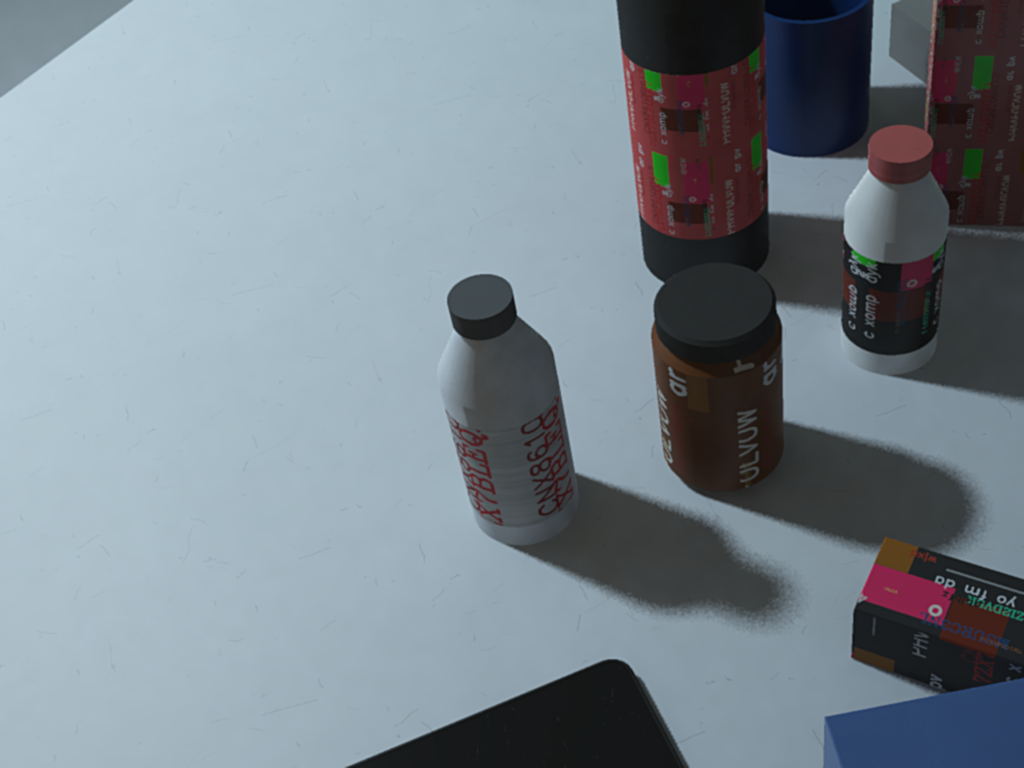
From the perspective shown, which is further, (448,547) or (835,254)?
(835,254)

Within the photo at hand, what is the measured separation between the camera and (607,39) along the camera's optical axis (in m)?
1.02

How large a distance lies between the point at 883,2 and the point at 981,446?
1.388ft

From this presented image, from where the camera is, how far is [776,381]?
0.67m

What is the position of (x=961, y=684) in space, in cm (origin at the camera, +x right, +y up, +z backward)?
(19.6, -13.1, -60.5)

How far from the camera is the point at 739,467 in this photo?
2.265 feet

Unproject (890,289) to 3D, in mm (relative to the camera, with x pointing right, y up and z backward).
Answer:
(192, 48, -705)

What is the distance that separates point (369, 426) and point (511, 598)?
14.9cm

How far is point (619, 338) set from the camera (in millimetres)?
799

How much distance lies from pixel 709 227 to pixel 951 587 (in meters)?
0.26

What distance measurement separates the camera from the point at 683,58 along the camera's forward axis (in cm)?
70.3

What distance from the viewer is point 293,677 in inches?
26.41

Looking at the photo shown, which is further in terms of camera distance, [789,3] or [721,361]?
[789,3]

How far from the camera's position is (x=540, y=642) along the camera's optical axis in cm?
66.4

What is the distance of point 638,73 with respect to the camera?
72.6 cm

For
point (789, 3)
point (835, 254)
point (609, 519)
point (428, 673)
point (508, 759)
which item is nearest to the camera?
point (508, 759)

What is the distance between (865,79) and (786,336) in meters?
0.20
